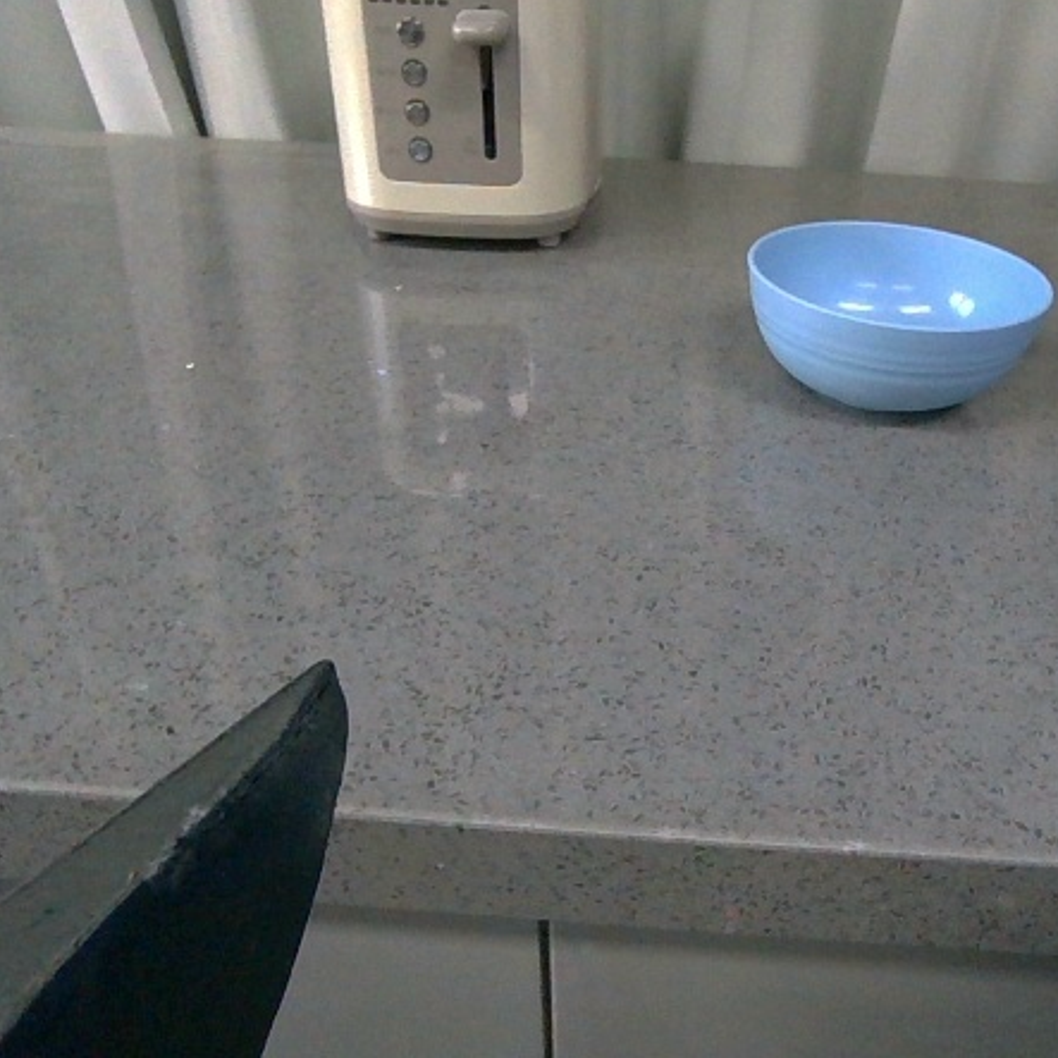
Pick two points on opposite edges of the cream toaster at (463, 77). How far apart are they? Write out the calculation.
Actual size ≈ 15.2 cm
Opposite edges: (330, 77), (598, 77)
Apparent size = 598 - 330 = 268 px
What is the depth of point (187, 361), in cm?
44.7
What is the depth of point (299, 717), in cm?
8.7
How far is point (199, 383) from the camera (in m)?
0.428
